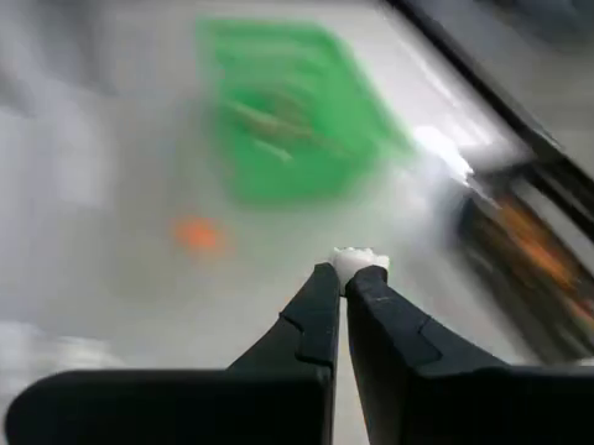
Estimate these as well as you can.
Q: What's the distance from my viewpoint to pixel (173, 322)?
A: 8.7in
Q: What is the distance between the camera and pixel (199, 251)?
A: 9.9in
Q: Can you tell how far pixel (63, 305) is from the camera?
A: 8.5in
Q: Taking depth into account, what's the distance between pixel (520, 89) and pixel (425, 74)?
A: 54.9in
